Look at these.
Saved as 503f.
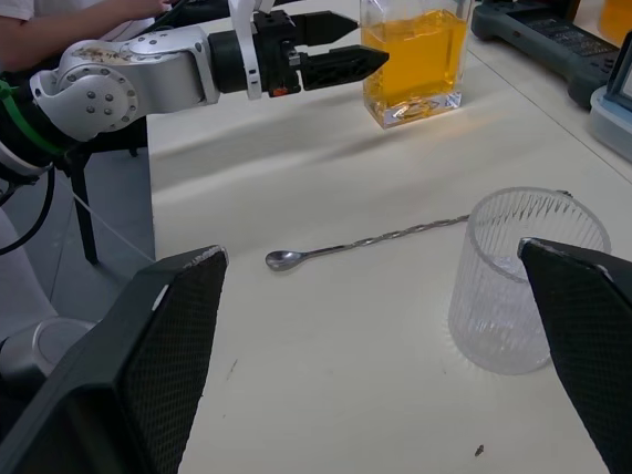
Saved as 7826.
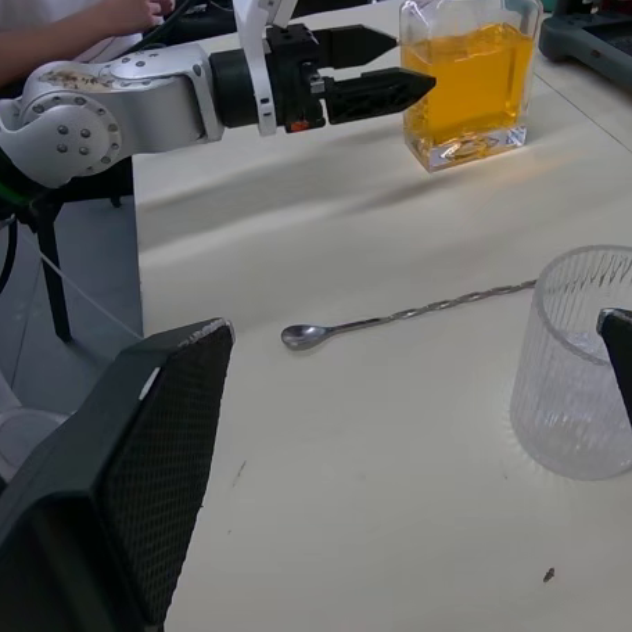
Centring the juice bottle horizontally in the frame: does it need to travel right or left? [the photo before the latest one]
Left
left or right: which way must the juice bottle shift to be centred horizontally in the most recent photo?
Left
